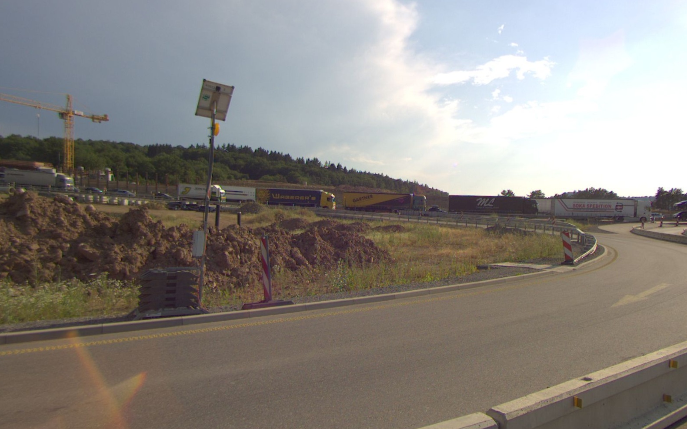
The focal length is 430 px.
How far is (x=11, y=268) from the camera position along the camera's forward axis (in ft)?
33.5

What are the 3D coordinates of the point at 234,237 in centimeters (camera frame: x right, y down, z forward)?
(-315, 64, 1258)

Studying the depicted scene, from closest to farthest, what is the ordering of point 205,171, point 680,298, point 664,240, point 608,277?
point 205,171
point 680,298
point 608,277
point 664,240

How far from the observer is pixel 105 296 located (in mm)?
8856

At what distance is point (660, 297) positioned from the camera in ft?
27.1

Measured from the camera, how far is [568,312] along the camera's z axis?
7004 millimetres

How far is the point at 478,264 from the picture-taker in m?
15.0

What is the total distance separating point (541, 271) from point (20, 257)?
13667mm

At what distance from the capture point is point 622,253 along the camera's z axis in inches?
763

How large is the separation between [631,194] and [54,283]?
87.3m

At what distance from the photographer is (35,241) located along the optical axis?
11053mm

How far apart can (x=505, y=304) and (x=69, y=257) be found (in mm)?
9998

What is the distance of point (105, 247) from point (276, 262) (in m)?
4.43

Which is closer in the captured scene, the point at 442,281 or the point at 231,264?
the point at 442,281

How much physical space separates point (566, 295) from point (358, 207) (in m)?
64.7

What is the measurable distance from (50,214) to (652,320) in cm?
1391

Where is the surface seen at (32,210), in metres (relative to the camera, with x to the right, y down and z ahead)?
(-8.15, -0.10, 11.77)

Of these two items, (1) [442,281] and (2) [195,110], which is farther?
(1) [442,281]

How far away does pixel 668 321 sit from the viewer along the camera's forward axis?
20.9ft

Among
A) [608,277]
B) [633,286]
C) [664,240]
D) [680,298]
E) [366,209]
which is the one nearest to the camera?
[680,298]

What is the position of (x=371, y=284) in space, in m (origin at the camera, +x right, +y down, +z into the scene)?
(0.71, 1.73, 10.89)

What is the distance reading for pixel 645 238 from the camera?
2995 centimetres

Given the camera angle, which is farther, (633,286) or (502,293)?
(633,286)
